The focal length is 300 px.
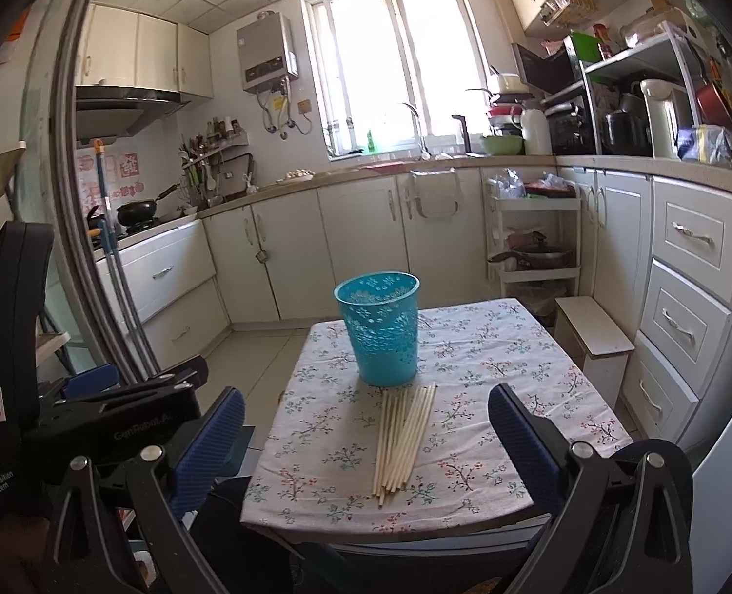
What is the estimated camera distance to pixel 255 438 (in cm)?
93.6

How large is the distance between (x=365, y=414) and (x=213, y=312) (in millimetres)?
1459

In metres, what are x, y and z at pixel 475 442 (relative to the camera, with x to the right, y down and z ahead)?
(0.142, 0.187, 0.336)

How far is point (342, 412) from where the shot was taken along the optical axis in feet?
1.45

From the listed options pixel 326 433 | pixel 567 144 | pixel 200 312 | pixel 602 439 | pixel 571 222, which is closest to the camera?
pixel 602 439

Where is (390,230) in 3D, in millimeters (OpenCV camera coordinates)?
(112, -306, 1351)

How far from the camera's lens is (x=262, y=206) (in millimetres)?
1405

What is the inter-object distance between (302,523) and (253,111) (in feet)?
7.19

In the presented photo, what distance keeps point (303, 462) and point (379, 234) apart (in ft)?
3.76

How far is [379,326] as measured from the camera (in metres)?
0.43

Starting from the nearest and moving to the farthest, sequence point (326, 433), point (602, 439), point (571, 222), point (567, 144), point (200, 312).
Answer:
point (602, 439) → point (326, 433) → point (571, 222) → point (567, 144) → point (200, 312)

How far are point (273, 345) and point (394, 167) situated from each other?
108.9 centimetres

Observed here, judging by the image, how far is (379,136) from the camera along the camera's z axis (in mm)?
1682

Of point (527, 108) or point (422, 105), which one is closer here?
point (527, 108)

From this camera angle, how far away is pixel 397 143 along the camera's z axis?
5.515 feet

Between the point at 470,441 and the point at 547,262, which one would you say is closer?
the point at 470,441

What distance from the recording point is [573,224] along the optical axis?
995mm

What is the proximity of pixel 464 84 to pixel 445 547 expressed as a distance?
2.17m

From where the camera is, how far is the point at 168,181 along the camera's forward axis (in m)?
1.80

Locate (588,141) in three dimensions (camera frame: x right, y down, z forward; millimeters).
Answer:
(994, -708, 930)

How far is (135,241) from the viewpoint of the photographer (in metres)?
1.03

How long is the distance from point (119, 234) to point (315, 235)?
3.992 ft

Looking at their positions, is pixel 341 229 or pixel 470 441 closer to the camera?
pixel 470 441
